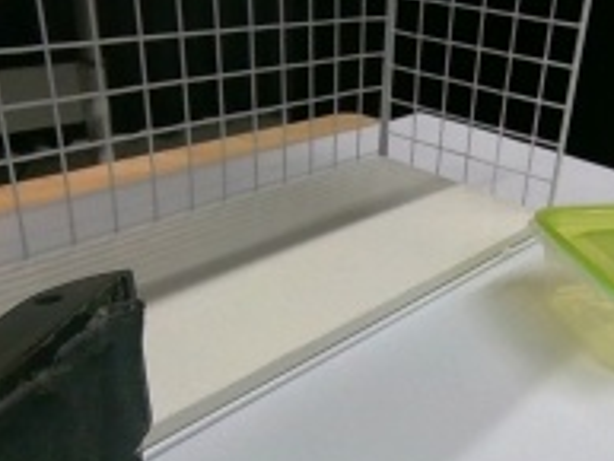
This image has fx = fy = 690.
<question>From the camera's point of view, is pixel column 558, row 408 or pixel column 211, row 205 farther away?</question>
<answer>pixel column 211, row 205</answer>
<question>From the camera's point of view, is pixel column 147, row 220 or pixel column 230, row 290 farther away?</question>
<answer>pixel column 147, row 220</answer>
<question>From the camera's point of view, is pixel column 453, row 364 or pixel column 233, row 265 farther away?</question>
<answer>pixel column 233, row 265</answer>
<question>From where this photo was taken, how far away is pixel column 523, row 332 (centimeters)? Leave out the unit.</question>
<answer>35.5</answer>
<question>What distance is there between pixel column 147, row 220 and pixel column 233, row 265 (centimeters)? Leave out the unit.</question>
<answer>8.2</answer>
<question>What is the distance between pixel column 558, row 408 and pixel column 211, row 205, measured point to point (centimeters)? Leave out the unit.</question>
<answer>25.6</answer>
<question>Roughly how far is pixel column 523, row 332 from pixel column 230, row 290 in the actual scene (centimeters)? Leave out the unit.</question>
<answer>15.5</answer>
